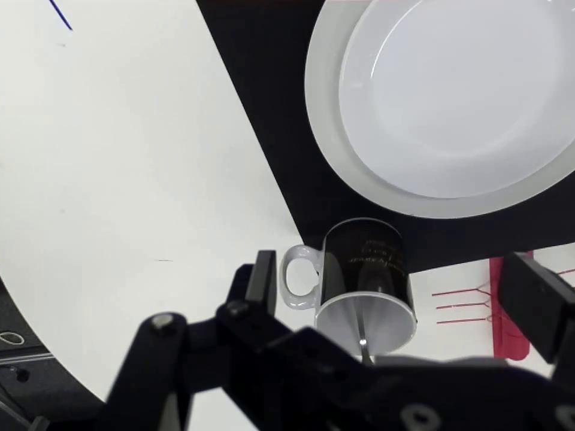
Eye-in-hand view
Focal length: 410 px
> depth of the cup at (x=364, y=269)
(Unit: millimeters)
That's 348 mm.
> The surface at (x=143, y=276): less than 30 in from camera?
Yes
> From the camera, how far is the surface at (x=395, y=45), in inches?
It's roughly 11.6 in from the lens.
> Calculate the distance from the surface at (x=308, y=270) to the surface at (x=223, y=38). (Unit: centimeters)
It's about 25.5 cm.
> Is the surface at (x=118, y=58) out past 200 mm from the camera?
Yes
